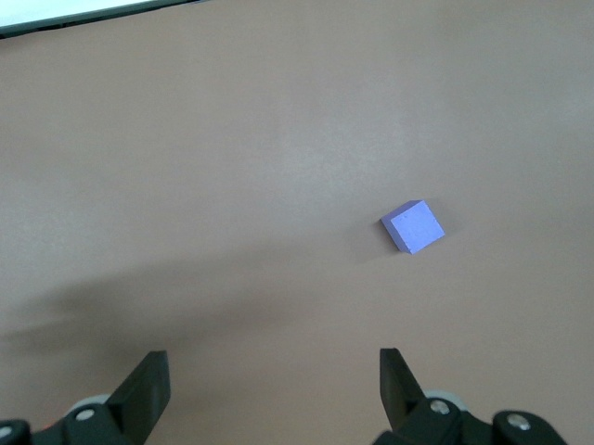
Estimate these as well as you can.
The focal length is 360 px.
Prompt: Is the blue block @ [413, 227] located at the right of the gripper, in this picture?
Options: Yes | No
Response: Yes

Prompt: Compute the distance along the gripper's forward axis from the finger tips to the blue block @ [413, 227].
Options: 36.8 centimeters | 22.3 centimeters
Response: 36.8 centimeters

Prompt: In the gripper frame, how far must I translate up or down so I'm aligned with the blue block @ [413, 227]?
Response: up: 1.2 centimeters

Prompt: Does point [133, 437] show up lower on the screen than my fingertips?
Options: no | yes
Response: yes

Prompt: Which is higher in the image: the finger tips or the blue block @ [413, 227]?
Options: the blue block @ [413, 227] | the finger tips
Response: the blue block @ [413, 227]

